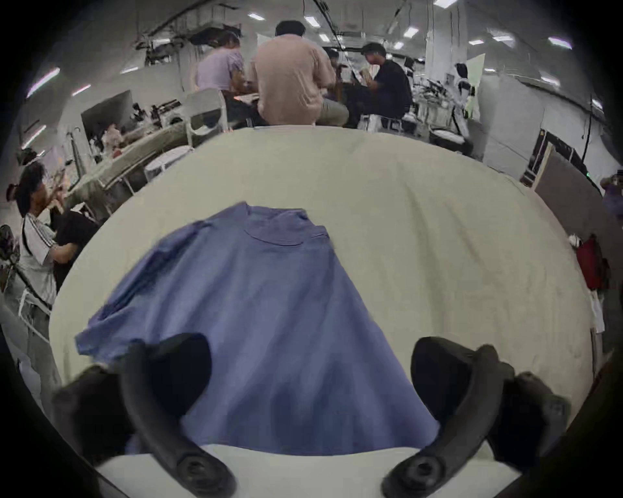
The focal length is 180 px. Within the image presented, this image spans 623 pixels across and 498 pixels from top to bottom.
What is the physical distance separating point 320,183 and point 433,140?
290.4 cm

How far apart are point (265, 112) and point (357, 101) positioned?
947 mm

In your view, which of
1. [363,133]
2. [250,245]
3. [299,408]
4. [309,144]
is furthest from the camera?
[363,133]

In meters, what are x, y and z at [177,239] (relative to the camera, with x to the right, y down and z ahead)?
(-0.196, -0.015, 0.224)

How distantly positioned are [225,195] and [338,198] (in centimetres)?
22.1

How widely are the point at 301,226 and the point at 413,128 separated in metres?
3.755

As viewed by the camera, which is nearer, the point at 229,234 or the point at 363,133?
the point at 229,234

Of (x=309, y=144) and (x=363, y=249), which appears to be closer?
(x=363, y=249)

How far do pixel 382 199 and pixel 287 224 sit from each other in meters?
0.183

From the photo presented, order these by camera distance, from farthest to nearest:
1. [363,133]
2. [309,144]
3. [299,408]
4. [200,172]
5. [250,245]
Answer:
1. [363,133]
2. [309,144]
3. [200,172]
4. [250,245]
5. [299,408]

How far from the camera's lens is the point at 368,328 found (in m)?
0.158

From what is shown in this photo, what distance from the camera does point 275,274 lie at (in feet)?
0.644

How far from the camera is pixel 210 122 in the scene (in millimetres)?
1049

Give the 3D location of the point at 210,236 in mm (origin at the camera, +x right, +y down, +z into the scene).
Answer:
(-146, -19, 241)

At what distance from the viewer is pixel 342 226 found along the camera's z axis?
0.264 m

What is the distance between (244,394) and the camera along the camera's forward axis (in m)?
0.118

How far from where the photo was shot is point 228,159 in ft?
1.587

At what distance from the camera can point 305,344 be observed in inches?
5.91

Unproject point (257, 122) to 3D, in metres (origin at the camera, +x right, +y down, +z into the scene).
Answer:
(-0.488, -1.155, 1.369)

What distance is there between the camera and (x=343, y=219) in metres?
0.274

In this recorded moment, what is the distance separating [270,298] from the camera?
0.583 ft

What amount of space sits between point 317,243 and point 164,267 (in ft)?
0.703

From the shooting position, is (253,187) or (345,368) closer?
(345,368)
